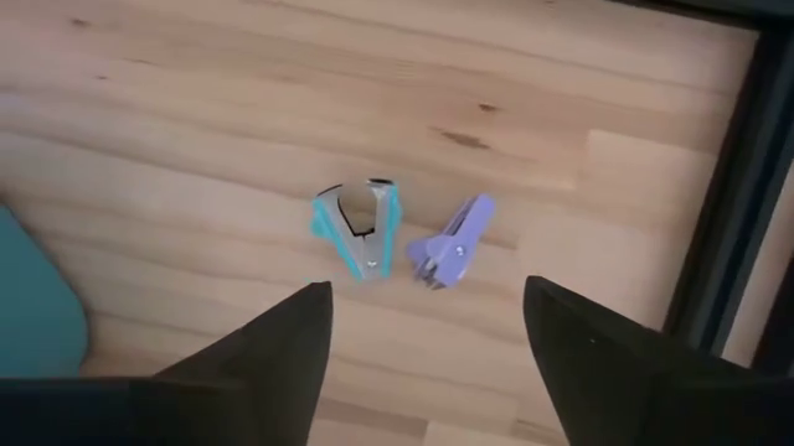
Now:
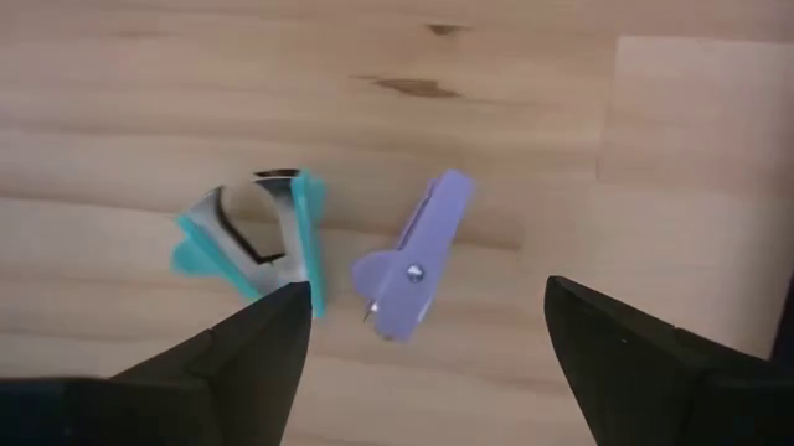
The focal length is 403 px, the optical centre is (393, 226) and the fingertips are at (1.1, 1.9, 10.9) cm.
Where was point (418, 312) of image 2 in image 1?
[459, 274]
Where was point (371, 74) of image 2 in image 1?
[439, 128]
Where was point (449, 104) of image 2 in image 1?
[484, 153]
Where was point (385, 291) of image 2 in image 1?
[442, 259]
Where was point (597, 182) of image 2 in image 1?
[568, 213]
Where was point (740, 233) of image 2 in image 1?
[649, 254]
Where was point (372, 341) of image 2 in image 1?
[420, 294]
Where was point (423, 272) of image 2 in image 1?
[464, 251]
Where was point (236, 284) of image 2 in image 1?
[339, 247]
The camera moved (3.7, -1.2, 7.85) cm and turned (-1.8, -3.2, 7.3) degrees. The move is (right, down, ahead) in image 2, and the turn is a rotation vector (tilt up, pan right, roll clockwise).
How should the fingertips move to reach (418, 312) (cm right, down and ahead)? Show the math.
Match in image 1: (459, 274)
Lens distortion: small
Without the rotation = (459, 274) rotated by (1.8, 3.2, -7.3) degrees = (487, 251)
Shift in x = 487 - 418 = 69 px
Pixels from centre = 487 - 393 = 94 px
Depth = (focal length * move right - pixels from centre * move ahead) / shift = (403 * 3.7 - 94 * 7.85) / 69 = (1491.1 - 737.9) / 69 = 753.2 / 69 = 10.9 cm
Right of the camera = (x - centre x) * depth / focal length = (418 - 393) * 10.9 / 403 = 0.7 cm
Down from the camera = (y - centre y) * depth / focal length = (312 - 226) * 10.9 / 403 = 2.3 cm
From the fingertips = (right, down, depth) - fingertips = (0.7, 2.3, 10.9) - (1.1, 1.9, 10.9) = (-0.4, 0.4, 0.0) cm
If I closed now, would that point be between the fingertips? yes
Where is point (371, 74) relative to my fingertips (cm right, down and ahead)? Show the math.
Match in image 1: (439, 128)
Lens distortion: small
Without the rotation = (439, 128) rotated by (1.8, 3.2, -7.3) degrees = (449, 107)
Shift in x = 449 - 371 = 78 px
Pixels from centre = 449 - 393 = 56 px
Depth = (focal length * move right - pixels from centre * move ahead) / shift = (403 * 3.7 - 56 * 7.85) / 78 = (1491.1 - 439.6) / 78 = 1051.5 / 78 = 13.5 cm
Right of the camera = (x - centre x) * depth / focal length = (371 - 393) * 13.5 / 403 = -0.7 cm
Down from the camera = (y - centre y) * depth / focal length = (74 - 226) * 13.5 / 403 = -5.1 cm
From the fingertips = (right, down, depth) - fingertips = (-0.7, -5.1, 13.5) - (1.1, 1.9, 10.9) = (-1.8, -7.0, 2.6) cm
If I closed now, would that point be between the fingertips? no
